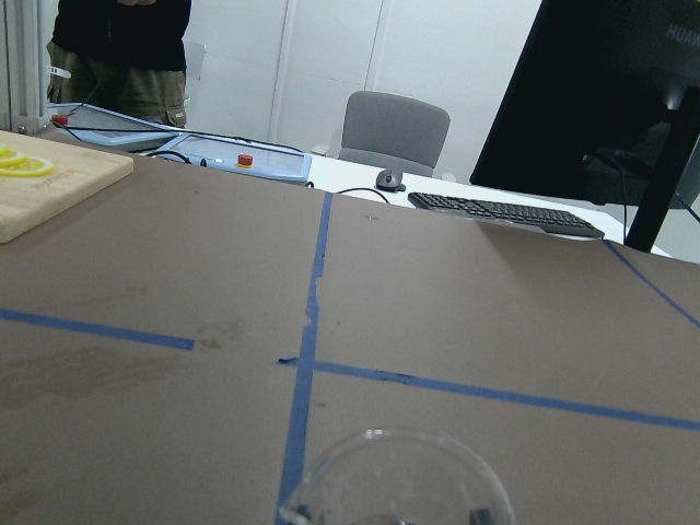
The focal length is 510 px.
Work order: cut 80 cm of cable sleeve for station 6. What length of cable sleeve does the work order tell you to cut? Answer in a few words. 80 cm
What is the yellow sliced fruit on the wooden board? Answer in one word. Lemon
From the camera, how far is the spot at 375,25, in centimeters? From the viewpoint of this photo, the spot at 375,25 is 234.9 centimeters away.
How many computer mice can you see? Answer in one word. One
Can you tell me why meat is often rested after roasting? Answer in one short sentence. Resting helps the meat keep more of its juices when it is carved.
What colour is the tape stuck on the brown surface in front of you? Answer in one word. Blue
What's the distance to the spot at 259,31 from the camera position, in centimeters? From where the picture was taken, the spot at 259,31 is about 234.6 centimeters away.
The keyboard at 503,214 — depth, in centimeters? From the viewpoint of this photo, the keyboard at 503,214 is 109.8 centimeters away.
